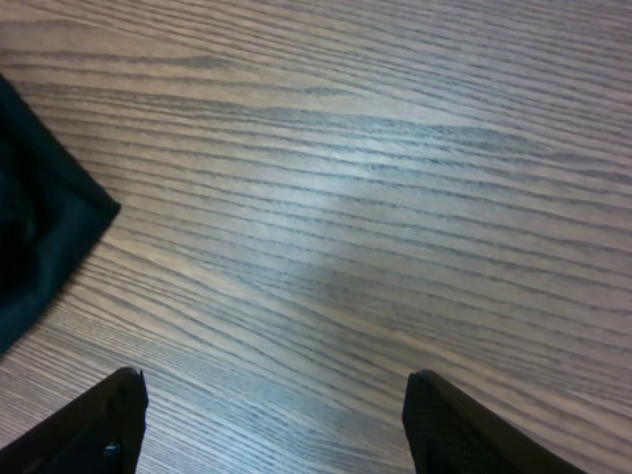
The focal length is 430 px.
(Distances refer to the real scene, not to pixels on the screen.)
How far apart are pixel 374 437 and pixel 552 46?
232 mm

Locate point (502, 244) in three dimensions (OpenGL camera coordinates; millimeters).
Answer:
(98, -4, -238)

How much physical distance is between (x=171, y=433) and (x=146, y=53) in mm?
236

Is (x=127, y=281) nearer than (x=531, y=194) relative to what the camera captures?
No

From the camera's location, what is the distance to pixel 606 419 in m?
0.239

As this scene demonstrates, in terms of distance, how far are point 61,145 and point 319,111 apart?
167 mm

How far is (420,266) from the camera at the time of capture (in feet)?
0.795

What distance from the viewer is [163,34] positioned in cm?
24.7

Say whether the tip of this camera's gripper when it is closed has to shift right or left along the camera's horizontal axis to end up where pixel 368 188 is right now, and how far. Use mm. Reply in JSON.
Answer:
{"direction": "right", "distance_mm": 38}

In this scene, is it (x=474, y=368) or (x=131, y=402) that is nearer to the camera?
(x=131, y=402)

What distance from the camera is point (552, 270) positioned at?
237 mm

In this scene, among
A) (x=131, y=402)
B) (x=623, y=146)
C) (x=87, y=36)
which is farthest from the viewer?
(x=87, y=36)

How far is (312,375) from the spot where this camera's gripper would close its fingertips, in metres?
0.164

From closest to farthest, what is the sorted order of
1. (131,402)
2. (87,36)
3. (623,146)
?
(131,402)
(623,146)
(87,36)

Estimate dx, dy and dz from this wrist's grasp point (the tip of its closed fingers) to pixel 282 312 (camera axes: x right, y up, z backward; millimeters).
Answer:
(-11, -10, -156)

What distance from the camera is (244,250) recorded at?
0.250 m

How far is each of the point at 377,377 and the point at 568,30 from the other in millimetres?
208

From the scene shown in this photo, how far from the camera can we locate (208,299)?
25.4 centimetres

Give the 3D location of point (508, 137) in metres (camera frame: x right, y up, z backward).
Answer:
(0.101, 0.052, -0.235)

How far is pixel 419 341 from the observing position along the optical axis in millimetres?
245

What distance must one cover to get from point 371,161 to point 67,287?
0.207 m

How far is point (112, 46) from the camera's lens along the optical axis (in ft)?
0.821

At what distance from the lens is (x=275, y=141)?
0.804 ft

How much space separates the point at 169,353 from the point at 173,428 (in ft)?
0.159

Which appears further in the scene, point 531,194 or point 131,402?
point 531,194

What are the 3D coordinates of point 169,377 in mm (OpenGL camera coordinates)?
(-92, -88, -259)

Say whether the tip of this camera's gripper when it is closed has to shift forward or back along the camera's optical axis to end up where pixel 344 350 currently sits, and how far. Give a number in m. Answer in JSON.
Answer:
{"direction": "forward", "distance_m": 0.154}
